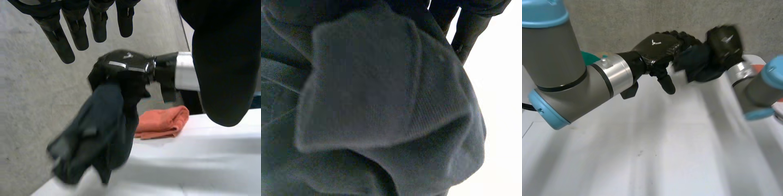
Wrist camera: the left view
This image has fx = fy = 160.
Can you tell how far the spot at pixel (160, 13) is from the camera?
1826 millimetres
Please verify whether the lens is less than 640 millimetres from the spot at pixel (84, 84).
no
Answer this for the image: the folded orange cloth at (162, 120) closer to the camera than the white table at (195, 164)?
no
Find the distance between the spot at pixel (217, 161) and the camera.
398 millimetres
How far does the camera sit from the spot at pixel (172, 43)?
2001 millimetres
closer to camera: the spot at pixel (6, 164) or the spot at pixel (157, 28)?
the spot at pixel (6, 164)
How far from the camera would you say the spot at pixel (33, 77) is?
626 millimetres
